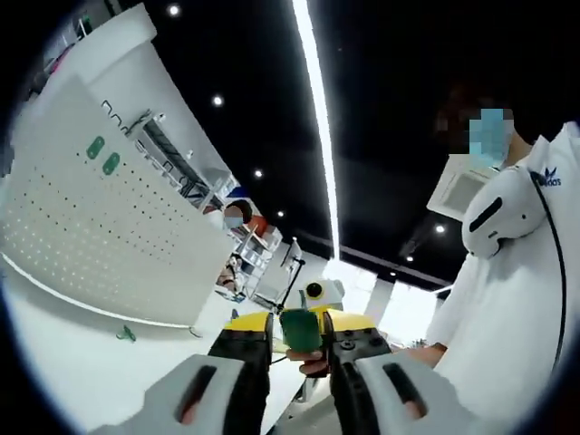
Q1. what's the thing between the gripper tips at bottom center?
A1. a green block-like object

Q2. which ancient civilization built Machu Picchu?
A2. The Inca built Machu Picchu in the 15th century.

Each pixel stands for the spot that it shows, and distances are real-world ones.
Q3. how far is it pixel column 394, row 293 to pixel column 258, row 255
A3. 13.9 ft

Q4. What's the straight distance from pixel column 333, row 275 over to the point @ column 300, row 328?
A4. 20.3 ft

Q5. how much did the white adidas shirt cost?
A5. Can't tell from the photo.

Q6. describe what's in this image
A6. A fisheye view of a bright room with a dark ceiling, where a gripper is in front of a white table and pegboard, with a person in a white shirt standing on the right.

